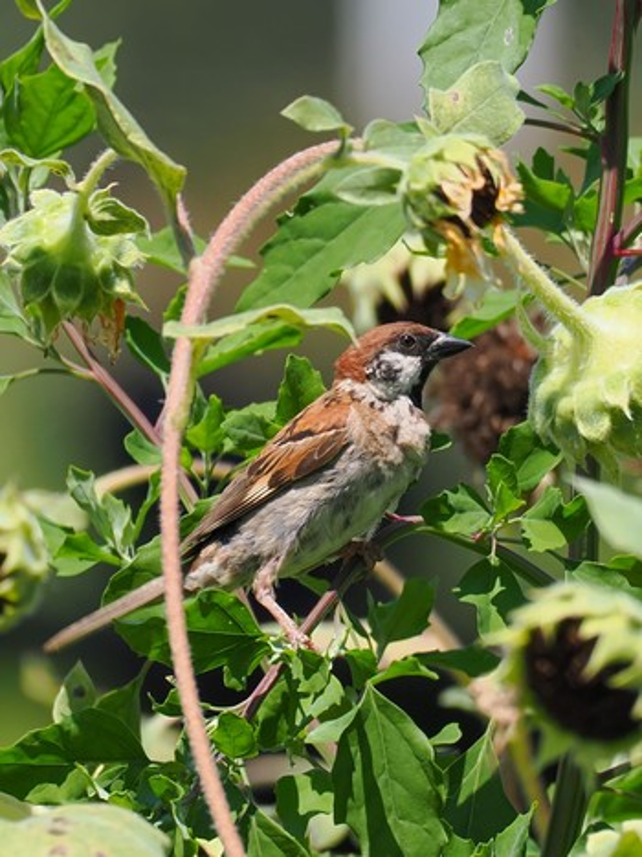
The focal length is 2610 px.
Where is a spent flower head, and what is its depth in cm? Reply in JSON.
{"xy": [459, 200], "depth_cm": 68.4}
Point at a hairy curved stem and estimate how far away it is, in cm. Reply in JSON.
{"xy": [173, 445], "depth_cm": 65.5}
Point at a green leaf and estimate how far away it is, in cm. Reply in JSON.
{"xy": [263, 314], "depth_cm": 66.2}
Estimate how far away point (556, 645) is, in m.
0.628
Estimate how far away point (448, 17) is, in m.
0.793
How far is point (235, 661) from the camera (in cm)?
81.3
